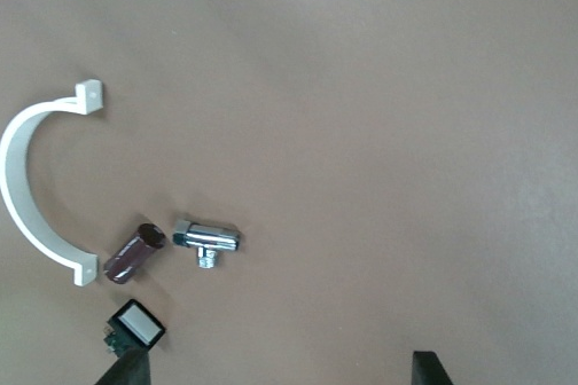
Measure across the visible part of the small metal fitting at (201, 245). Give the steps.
Real size ≈ 5.3 cm
Endpoints: (173, 239), (230, 251)
Size in the image = √((230 − 173)² + (251 − 239)²) = 58 px
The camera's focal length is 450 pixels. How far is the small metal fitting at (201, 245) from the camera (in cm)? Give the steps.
Depth = focal length × real size / size in the image = 450 × 5.3 / 58 = 41.1 cm
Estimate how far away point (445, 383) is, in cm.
12.6
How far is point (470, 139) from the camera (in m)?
0.35
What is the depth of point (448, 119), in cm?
34.5
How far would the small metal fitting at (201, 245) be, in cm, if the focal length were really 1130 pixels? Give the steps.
Depth = focal length × real size / size in the image = 1130 × 5.3 / 58 = 103.3 cm
